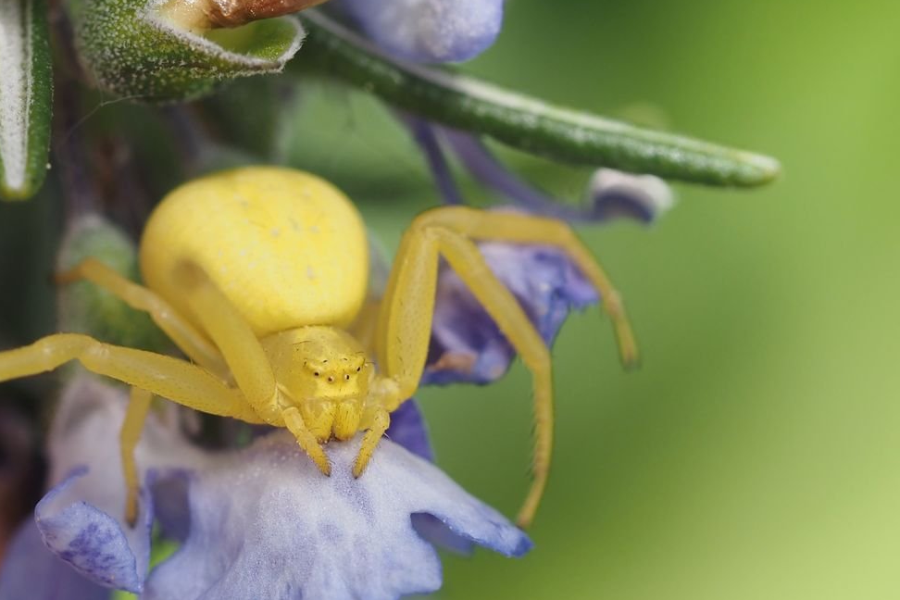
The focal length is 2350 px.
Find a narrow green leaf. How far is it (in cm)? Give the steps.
Position in the image: (523, 116)
Opposite edges: (303, 51), (772, 180)
Size in the image = sqrt((772 - 303)**2 + (180 - 51)**2) = 486 px
Real size ~ 1.2 cm
Distance from the camera = focal length * real size / size in the image = 2350 * 1.2 / 486 = 5.8 cm
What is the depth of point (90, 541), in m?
0.052
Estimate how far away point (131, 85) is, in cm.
5.3
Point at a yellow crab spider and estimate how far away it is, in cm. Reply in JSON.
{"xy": [282, 316], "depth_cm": 5.4}
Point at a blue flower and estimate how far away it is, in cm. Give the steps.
Position in the image: (257, 529)
Opposite edges: (41, 507), (521, 554)
Size in the image = sqrt((521 - 41)**2 + (554 - 507)**2) = 482 px
Real size ~ 1.1 cm
Distance from the camera = focal length * real size / size in the image = 2350 * 1.1 / 482 = 5.4 cm
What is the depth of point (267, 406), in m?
0.054
